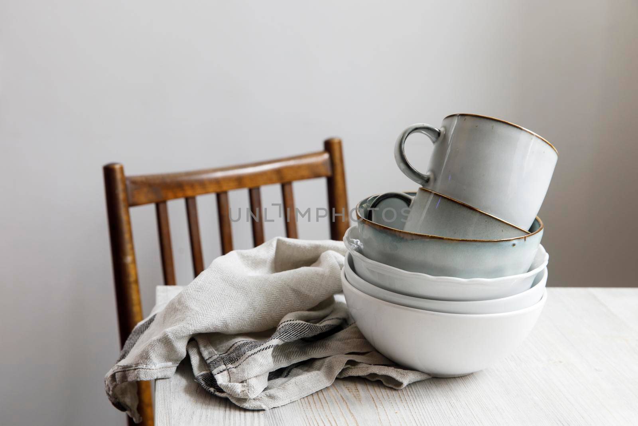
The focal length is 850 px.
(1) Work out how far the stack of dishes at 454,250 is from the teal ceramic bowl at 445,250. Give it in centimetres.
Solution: roughly 0.7 cm
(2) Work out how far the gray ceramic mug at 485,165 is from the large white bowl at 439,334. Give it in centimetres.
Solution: roughly 14.1 cm
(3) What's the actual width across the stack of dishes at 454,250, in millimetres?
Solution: roughly 164 mm
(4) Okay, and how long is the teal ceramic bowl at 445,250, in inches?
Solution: roughly 5.5 in
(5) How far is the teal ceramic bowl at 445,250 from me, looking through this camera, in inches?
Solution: roughly 26.2 in
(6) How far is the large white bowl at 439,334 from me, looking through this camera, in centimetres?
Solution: roughly 68.3 cm
